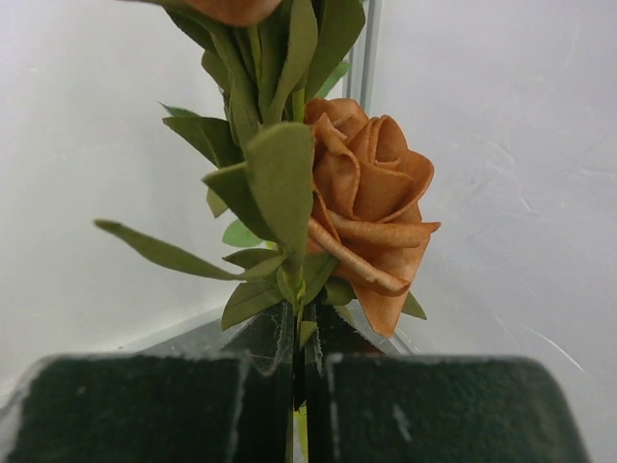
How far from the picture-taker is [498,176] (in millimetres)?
379

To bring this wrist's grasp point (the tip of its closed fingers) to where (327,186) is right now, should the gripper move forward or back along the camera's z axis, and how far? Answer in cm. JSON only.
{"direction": "back", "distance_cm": 3.8}

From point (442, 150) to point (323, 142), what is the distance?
1.191 ft

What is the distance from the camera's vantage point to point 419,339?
574mm

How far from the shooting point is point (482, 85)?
1.193 feet

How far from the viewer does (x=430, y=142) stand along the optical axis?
1.463 ft

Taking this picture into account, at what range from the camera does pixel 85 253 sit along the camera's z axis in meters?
0.468

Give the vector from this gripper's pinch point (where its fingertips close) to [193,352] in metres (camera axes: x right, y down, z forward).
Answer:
(-0.168, 0.159, 0.413)

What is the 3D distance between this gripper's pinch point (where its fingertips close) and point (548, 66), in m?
0.300

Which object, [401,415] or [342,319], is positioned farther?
[342,319]

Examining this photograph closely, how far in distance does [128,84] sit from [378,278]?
389 millimetres

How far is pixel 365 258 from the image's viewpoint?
0.112 metres

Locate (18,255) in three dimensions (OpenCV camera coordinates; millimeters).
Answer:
(-331, 26, 429)

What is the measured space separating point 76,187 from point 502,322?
0.509 meters

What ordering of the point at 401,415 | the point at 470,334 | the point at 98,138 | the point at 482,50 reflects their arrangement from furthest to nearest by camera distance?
the point at 470,334
the point at 98,138
the point at 482,50
the point at 401,415

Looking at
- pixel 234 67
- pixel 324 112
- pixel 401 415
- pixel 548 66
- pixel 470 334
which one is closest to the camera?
pixel 401 415

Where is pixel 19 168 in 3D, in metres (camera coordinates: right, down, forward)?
(-0.295, -0.066, 0.383)

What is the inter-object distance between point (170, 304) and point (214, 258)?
10.1cm

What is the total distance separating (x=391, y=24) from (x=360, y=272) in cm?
42.9

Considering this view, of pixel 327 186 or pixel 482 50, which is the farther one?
pixel 482 50

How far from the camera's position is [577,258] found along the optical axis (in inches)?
13.07

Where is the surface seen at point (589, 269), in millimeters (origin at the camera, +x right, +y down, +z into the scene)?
(248, 33, 326)

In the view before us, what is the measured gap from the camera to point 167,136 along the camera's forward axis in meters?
0.441

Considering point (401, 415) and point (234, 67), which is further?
point (234, 67)

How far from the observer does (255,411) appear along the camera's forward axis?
40mm

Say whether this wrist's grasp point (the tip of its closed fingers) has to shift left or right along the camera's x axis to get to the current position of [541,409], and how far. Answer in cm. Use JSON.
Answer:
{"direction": "right", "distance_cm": 2.1}
